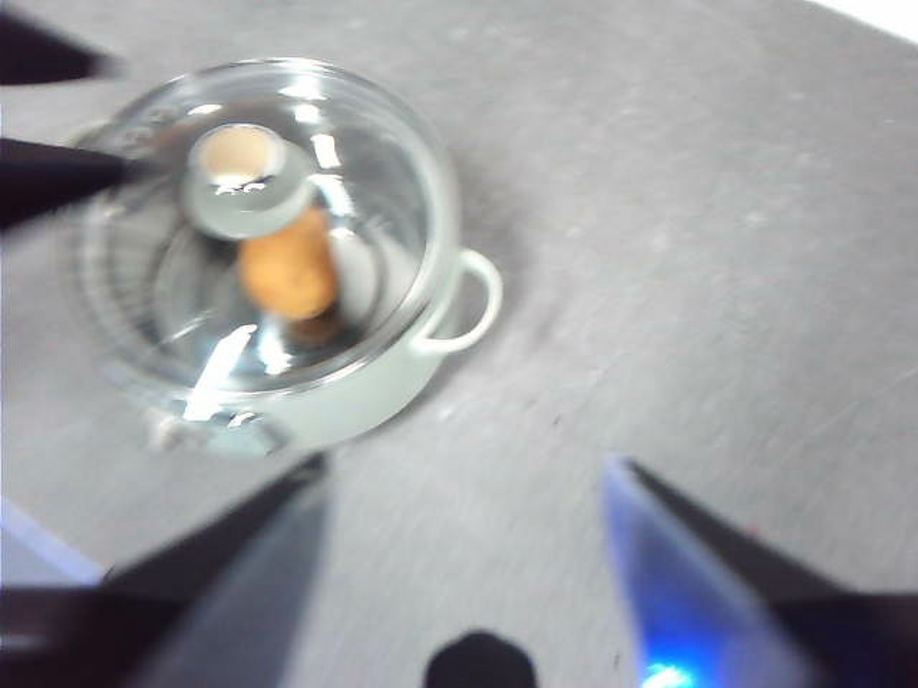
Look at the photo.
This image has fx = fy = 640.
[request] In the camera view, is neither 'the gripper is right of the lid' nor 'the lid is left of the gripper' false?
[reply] Yes.
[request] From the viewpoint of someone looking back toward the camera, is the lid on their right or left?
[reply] Right.
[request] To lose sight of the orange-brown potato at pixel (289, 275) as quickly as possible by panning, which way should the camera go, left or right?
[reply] Right.
